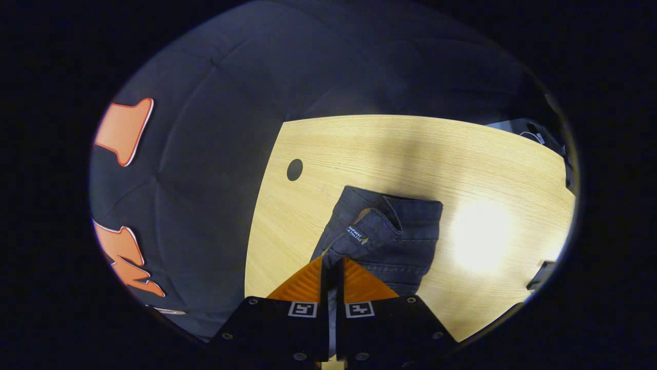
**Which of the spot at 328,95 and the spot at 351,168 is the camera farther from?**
the spot at 328,95

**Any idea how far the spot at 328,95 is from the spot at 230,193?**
0.497 meters

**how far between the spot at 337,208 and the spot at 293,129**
0.297 meters

